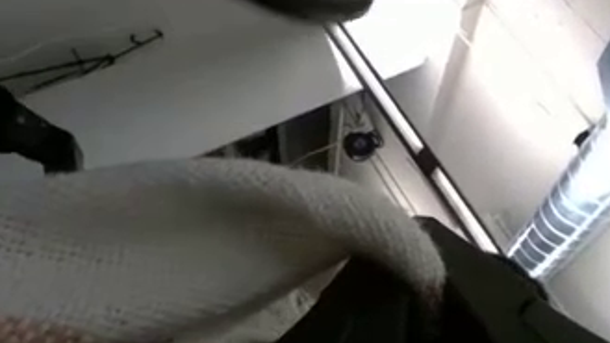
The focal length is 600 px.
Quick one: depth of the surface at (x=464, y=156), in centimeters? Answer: 364.1cm
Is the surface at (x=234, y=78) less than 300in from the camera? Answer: yes
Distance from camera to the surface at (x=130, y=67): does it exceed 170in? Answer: no
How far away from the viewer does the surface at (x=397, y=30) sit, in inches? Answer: 127.9in
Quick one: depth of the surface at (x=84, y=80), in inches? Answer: 121.2in
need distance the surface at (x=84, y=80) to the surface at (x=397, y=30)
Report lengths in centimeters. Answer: 166.2cm
